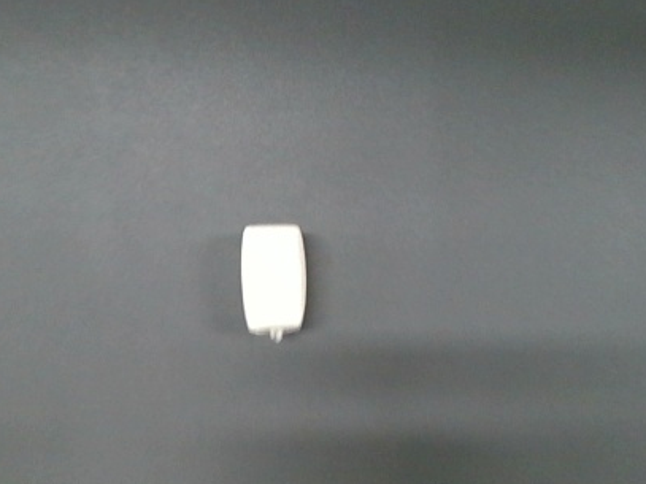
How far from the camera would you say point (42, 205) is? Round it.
39 cm
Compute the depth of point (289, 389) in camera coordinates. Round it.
40 cm
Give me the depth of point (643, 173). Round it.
41 cm
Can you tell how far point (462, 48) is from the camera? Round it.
40 cm
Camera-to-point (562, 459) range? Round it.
41 cm
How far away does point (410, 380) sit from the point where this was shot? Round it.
40 cm
